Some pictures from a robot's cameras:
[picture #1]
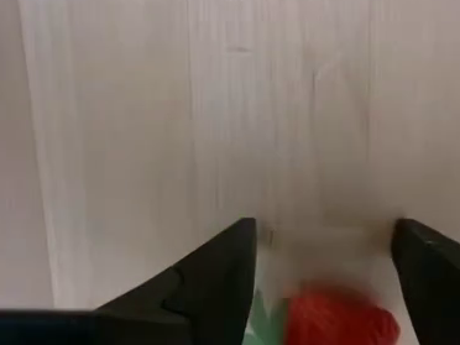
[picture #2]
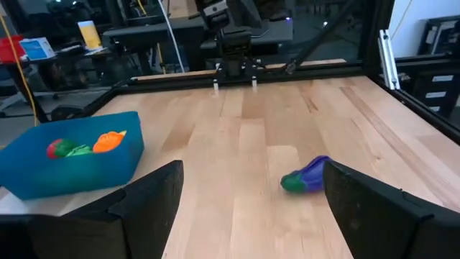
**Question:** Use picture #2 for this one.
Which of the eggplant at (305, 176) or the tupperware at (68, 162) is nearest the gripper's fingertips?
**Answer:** eggplant

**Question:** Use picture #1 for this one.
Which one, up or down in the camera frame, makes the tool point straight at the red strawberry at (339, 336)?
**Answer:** down

